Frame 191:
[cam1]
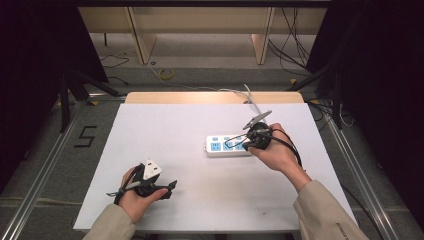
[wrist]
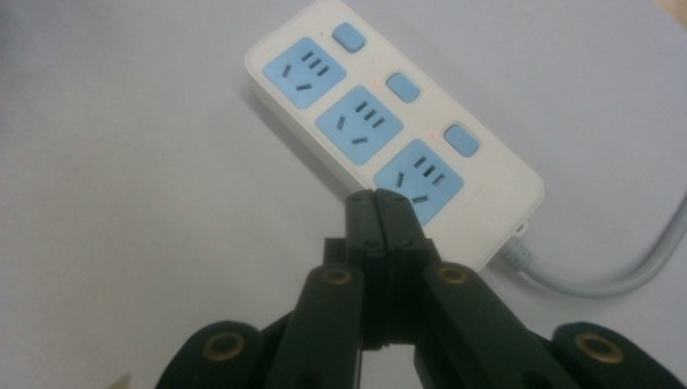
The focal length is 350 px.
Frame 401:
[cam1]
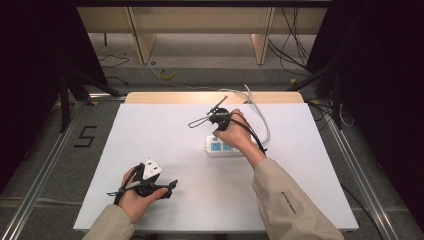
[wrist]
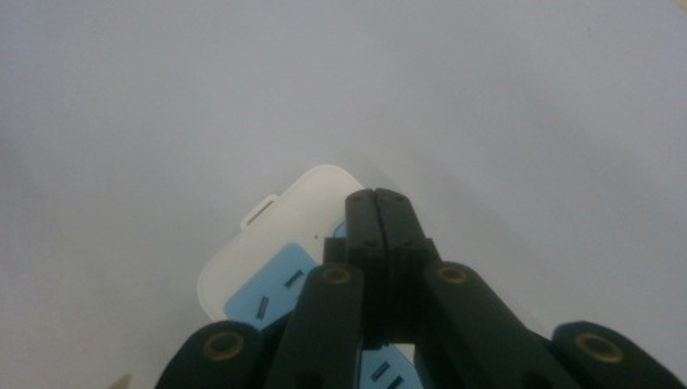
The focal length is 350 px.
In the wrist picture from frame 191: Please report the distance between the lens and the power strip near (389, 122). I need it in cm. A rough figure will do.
About 18cm.
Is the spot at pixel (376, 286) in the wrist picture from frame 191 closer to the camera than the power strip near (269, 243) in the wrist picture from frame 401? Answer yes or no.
Yes.
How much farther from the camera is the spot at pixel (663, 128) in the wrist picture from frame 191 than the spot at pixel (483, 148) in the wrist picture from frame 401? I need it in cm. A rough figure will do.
6cm.
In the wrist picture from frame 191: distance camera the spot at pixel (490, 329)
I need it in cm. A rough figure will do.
About 6cm.
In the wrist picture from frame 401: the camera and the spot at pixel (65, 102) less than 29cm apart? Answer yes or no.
Yes.
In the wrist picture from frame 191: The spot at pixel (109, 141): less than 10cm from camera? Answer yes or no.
No.
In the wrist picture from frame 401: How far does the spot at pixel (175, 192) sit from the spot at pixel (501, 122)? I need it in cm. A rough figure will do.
About 16cm.
